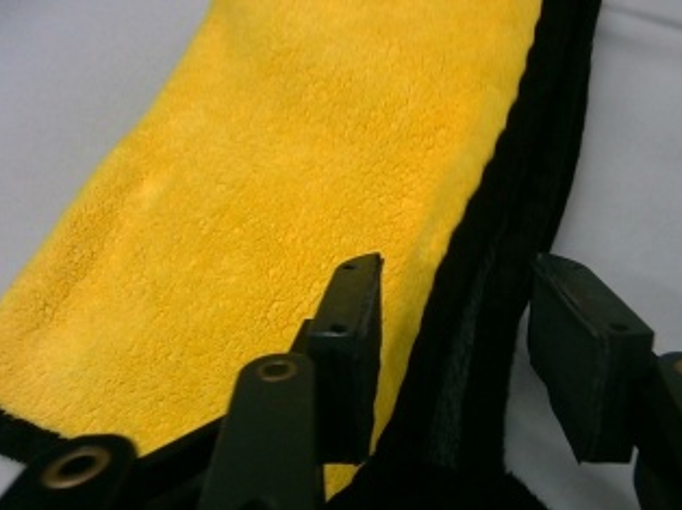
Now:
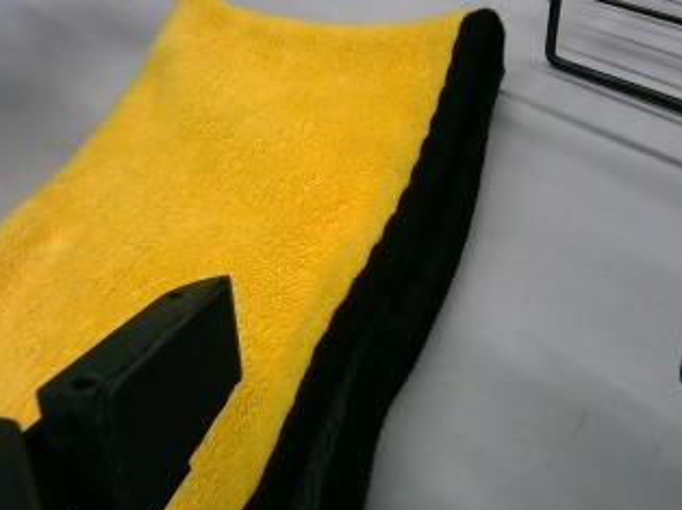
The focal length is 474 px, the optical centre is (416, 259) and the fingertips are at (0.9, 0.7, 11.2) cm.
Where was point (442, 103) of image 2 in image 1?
[546, 9]
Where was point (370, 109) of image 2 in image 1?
[459, 27]
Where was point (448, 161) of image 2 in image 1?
[560, 68]
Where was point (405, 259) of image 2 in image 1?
[520, 176]
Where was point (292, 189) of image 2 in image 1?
[385, 117]
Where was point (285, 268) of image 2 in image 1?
[388, 197]
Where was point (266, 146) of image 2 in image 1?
[351, 74]
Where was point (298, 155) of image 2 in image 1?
[387, 81]
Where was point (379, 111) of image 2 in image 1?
[469, 28]
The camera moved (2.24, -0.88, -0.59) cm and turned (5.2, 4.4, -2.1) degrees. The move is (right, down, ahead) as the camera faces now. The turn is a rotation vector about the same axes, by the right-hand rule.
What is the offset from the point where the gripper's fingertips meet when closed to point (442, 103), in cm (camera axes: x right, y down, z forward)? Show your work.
Match in image 1: (546, 9)
Lens distortion: small
With the camera's turn undone = (546, 9) rotated by (-5.2, -4.4, 2.1) degrees = (511, 69)
Disparity in x = 511 − 442 = 69 px
Pixels from centre = 511 − 416 = 95 px
Depth = (focal length × move right − pixels from centre × move ahead) / disparity = (474 × 2.24 − 95 × (-0.59)) / 69 = (1061.76 − (-56.05)) / 69 = 1117.81 / 69 = 16.2 cm
Right of the camera = (x − centre x) × depth / focal length = (442 − 416) × 16.2 / 474 = 0.9 cm
Down from the camera = (y − centre y) × depth / focal length = (103 − 259) × 16.2 / 474 = -5.3 cm
From the fingertips = (right, down, depth) − fingertips = (0.9, -5.3, 16.2) − (0.9, 0.7, 11.2) = (0.0, -6.0, 5.0) cm
Between the fingers? no
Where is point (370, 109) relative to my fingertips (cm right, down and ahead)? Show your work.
Match in image 1: (459, 27)
Lens distortion: small
With the camera's turn undone = (459, 27) rotated by (-5.2, -4.4, 2.1) degrees = (429, 80)
Disparity in x = 429 − 370 = 59 px
Pixels from centre = 429 − 416 = 13 px
Depth = (focal length × move right − pixels from centre × move ahead) / disparity = (474 × 2.24 − 13 × (-0.59)) / 59 = (1061.76 − (-7.67)) / 59 = 1069.43 / 59 = 18.1 cm
Right of the camera = (x − centre x) × depth / focal length = (370 − 416) × 18.1 / 474 = -1.8 cm
Down from the camera = (y − centre y) × depth / focal length = (109 − 259) × 18.1 / 474 = -5.7 cm
From the fingertips = (right, down, depth) − fingertips = (-1.8, -5.7, 18.1) − (0.9, 0.7, 11.2) = (-2.7, -6.4, 6.9) cm
Between the fingers? no
